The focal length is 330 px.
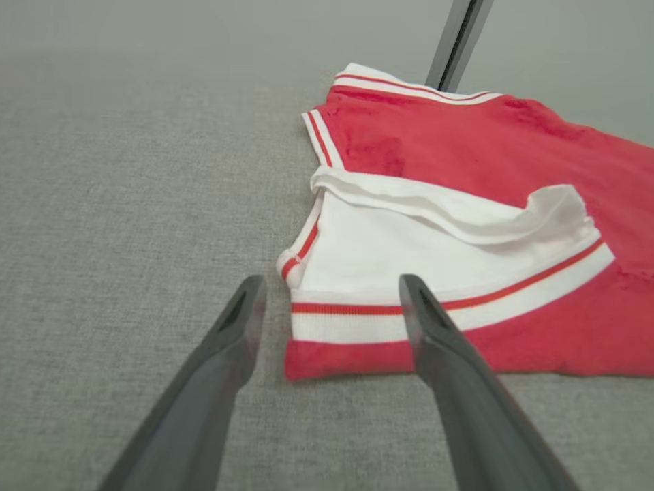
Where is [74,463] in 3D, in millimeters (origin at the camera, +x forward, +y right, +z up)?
(101, -80, -69)

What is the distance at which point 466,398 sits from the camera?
0.064 meters

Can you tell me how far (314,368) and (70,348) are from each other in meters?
0.091

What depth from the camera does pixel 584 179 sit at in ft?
0.763

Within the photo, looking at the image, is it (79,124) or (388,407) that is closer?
(388,407)

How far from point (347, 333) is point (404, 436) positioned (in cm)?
4.2

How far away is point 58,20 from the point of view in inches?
22.90

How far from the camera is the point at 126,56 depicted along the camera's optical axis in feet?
1.040

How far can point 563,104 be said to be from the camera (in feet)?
2.241

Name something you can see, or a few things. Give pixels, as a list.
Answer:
- white sleeve [423, 266]

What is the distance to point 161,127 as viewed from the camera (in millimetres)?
224

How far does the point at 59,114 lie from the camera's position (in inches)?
8.94

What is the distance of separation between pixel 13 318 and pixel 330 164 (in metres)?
0.168

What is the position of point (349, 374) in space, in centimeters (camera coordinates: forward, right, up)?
(12.9, 0.9, -5.1)

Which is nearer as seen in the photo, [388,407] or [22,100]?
[388,407]

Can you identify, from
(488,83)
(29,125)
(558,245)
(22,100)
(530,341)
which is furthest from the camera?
(488,83)

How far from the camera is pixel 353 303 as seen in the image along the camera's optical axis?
5.31 inches
